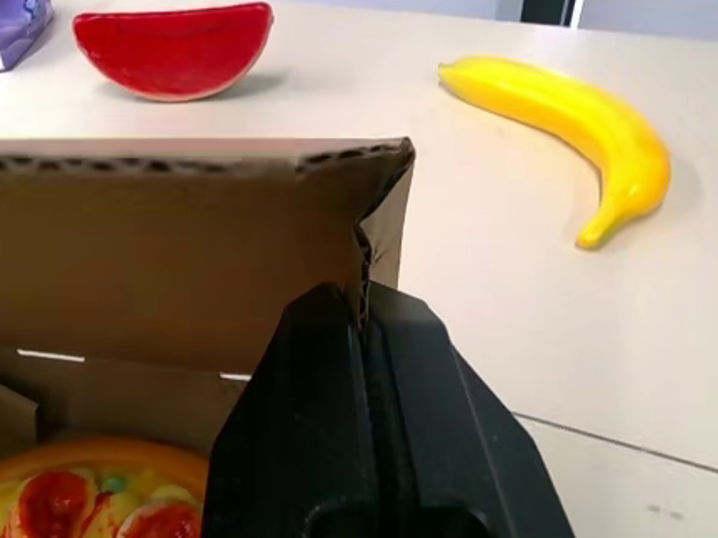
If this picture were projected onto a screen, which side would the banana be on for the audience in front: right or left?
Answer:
Right
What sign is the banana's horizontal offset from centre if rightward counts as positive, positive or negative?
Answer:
Positive
